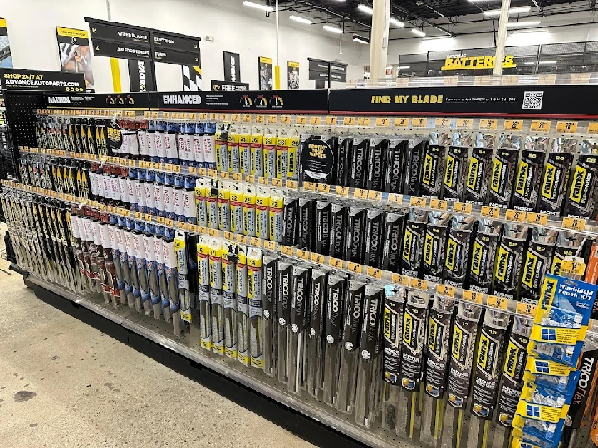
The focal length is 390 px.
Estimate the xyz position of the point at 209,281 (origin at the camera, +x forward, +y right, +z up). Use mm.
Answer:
(2734, -620, -401)

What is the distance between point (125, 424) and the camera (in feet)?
8.28

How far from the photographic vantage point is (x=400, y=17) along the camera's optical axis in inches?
649

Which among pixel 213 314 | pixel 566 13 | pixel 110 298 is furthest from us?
pixel 566 13

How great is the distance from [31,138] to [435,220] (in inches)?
158

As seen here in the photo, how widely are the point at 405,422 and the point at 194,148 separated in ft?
6.98

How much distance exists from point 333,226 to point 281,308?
0.63 metres

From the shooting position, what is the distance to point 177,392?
2820 millimetres

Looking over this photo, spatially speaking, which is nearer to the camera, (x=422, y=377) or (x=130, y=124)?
(x=422, y=377)

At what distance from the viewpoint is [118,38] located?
5.55 meters

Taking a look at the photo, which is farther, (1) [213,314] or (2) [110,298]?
(2) [110,298]

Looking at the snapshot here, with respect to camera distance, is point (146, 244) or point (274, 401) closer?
point (274, 401)

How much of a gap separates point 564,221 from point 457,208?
1.30 ft

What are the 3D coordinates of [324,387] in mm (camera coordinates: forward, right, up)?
(2336, 150, -974)

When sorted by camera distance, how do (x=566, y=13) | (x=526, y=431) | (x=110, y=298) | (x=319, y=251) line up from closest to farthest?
1. (x=526, y=431)
2. (x=319, y=251)
3. (x=110, y=298)
4. (x=566, y=13)

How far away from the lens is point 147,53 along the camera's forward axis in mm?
6066

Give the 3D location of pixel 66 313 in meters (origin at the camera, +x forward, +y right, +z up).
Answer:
(3.92, -2.32, -0.89)

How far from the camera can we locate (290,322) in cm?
239

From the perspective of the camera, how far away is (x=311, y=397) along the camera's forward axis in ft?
7.93

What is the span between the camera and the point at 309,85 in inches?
607

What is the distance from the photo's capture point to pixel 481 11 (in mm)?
15188

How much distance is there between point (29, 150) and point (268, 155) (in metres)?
2.90

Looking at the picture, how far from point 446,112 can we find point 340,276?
3.20 ft
